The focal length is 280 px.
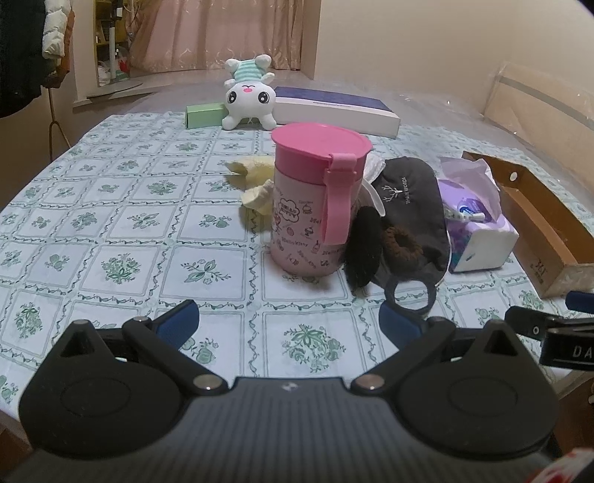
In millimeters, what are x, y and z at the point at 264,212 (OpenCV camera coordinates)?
(-30, -27, 328)

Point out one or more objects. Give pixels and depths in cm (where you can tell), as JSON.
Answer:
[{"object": "white plush bunny", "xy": [248, 93], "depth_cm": 57.8}, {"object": "empty cardboard box", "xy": [549, 230]}, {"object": "dark grey cloth mask", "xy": [408, 207], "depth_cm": 30.8}, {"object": "pink lidded cup", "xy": [316, 200], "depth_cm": 23.3}, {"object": "purple tissue pack", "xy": [475, 226], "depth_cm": 26.2}, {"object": "green box", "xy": [204, 115], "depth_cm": 62.5}]

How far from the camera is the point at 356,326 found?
0.785 ft

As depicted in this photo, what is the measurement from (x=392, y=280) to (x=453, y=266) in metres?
0.091

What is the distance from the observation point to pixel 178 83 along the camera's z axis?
1.343 m

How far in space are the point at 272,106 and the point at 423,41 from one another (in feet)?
4.260

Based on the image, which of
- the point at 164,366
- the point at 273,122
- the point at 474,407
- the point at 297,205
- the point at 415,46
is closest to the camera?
the point at 474,407

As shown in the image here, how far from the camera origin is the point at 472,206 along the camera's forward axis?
29.1 cm

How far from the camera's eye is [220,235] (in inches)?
12.82

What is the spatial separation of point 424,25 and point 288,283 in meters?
1.715

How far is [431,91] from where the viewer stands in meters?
1.382

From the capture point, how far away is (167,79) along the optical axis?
1.496 metres

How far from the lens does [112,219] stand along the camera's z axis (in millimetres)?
331

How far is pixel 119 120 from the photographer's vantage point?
666 millimetres

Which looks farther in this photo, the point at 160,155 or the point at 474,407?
the point at 160,155

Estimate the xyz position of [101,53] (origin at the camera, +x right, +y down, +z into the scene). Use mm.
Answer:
(-1292, -1245, 1254)

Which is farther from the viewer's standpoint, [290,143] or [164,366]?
[290,143]

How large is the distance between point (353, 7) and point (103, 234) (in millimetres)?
1553
